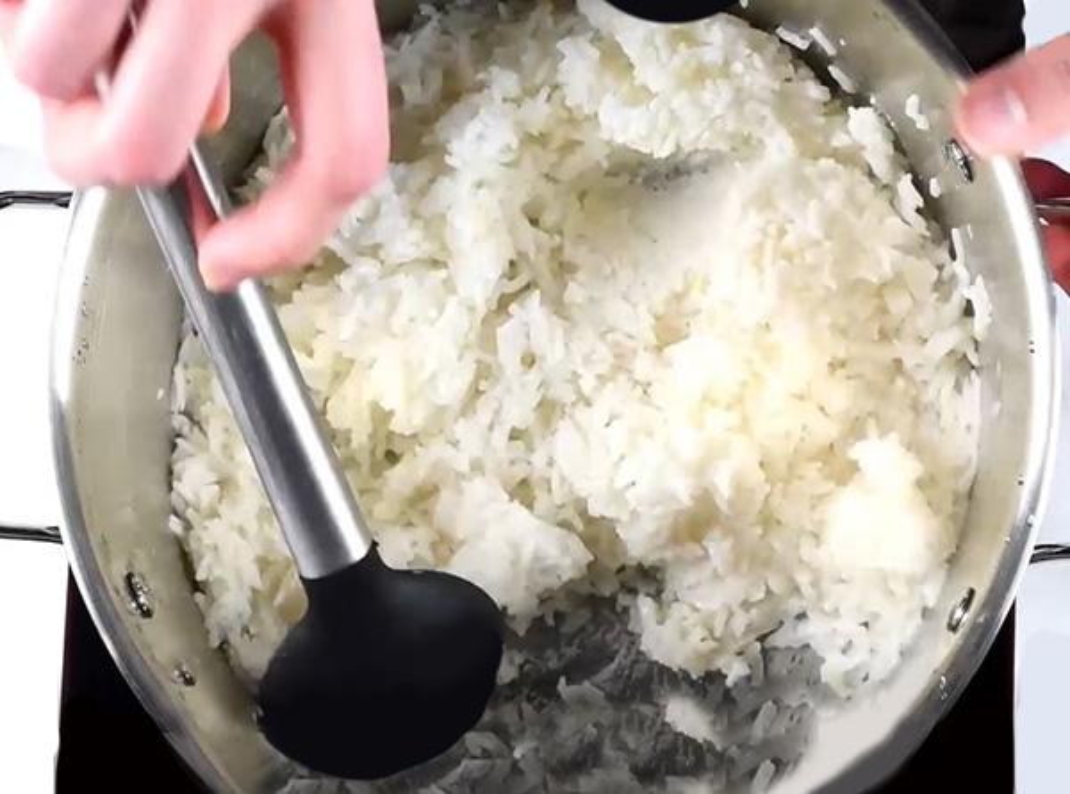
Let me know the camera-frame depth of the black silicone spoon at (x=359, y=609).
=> 703 mm
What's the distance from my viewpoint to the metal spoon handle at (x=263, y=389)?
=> 668 mm
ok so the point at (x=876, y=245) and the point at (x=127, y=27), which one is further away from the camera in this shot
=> The point at (x=876, y=245)
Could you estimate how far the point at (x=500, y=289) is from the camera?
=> 807 mm
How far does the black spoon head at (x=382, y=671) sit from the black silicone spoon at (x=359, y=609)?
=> 31 mm
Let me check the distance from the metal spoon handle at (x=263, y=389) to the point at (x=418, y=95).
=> 200 mm
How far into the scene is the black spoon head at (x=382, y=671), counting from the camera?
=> 723 mm
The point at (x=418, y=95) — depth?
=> 829 mm
